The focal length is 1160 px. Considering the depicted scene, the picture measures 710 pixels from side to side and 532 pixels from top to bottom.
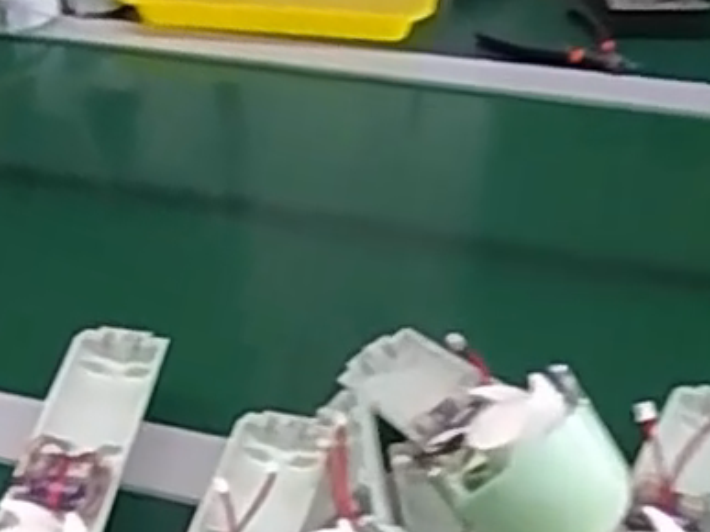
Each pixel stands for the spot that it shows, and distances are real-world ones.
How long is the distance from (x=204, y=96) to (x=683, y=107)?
362 mm

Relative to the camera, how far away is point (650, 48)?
901 millimetres

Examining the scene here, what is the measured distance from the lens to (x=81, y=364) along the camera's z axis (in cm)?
53.2

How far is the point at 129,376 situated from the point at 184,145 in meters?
0.469

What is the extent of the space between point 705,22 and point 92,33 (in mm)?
477

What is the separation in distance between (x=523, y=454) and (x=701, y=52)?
57.2 cm

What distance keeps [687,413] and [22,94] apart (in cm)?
65.6

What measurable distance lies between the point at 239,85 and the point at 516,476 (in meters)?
0.554

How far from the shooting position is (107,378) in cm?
53.2

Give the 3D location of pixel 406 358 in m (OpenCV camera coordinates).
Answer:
(0.024, 0.045, 0.568)

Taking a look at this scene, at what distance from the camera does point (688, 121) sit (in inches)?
33.09

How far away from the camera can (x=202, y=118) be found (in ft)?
3.088

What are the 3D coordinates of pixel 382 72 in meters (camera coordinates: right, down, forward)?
(0.020, -0.146, 0.877)

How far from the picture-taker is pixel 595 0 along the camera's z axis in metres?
0.942

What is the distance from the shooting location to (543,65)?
0.871 meters

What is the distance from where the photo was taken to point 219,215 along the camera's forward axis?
73.0 cm

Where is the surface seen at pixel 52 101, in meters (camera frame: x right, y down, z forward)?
(-0.261, -0.141, 0.978)

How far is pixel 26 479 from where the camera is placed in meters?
0.465
